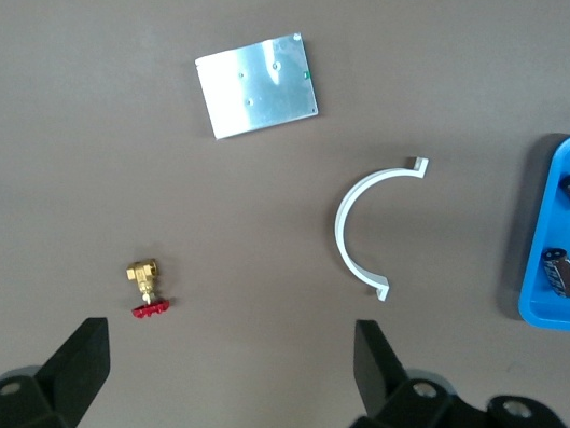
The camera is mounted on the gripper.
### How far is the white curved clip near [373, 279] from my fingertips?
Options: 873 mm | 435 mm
435 mm

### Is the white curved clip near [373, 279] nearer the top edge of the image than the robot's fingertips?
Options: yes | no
yes

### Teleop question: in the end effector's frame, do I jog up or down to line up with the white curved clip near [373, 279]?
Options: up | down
down

